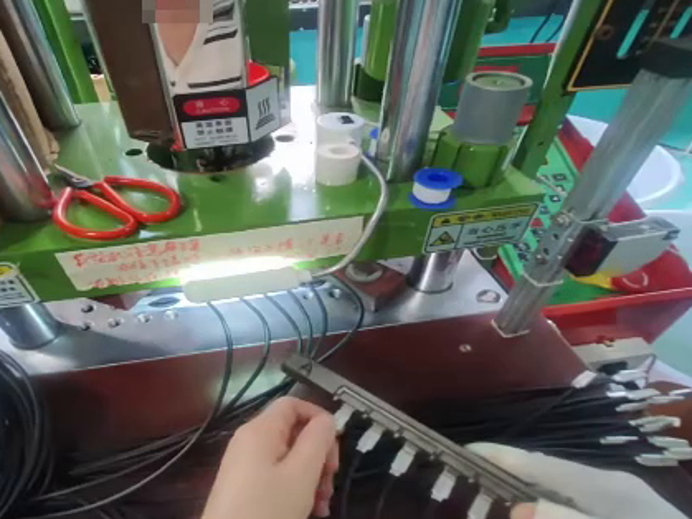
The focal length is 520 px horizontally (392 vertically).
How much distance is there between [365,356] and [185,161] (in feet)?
0.834

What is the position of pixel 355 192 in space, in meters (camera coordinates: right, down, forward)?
(0.005, -0.066, 0.379)

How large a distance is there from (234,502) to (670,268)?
0.539 m

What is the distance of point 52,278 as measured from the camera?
318 millimetres

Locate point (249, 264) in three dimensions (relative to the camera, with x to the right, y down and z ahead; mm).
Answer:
(-69, 4, 359)

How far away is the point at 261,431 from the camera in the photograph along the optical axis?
284 millimetres

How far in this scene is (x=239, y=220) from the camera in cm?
44.5

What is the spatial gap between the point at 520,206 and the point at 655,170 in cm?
101.2

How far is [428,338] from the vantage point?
453 millimetres

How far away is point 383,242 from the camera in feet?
1.229

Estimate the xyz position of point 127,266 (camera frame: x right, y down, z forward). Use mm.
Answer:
(-145, 7, 328)

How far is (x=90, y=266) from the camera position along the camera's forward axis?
318 mm

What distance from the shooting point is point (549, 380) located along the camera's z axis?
0.420 m

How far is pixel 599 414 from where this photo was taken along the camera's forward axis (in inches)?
15.68

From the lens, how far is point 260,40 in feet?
1.079
